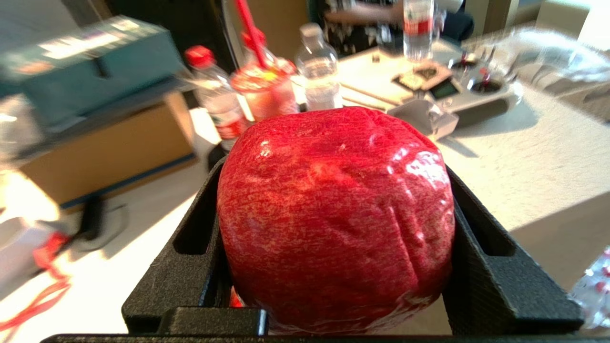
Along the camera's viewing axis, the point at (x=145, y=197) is 23.4 in out.
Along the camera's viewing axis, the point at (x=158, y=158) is 23.8 in out.
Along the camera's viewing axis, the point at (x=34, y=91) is 18.8 in out.
